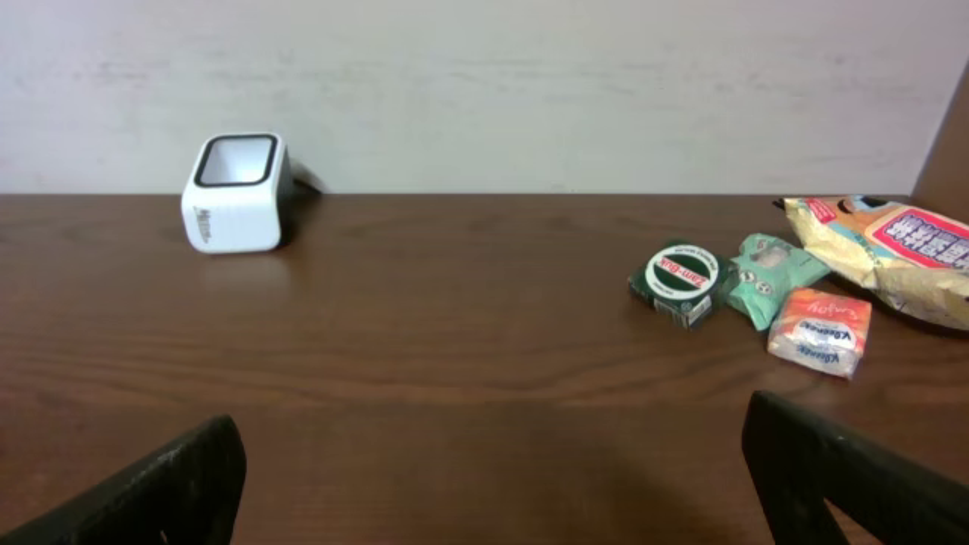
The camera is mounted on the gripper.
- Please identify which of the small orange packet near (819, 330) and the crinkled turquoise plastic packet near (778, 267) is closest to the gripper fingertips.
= small orange packet
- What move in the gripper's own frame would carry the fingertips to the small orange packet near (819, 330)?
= 23.7 cm right, then 10.9 cm down, then 22.3 cm forward
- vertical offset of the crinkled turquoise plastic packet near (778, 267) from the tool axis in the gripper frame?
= 9.7 cm down
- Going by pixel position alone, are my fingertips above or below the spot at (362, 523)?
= above
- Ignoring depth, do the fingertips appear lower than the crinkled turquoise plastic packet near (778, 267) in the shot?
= yes
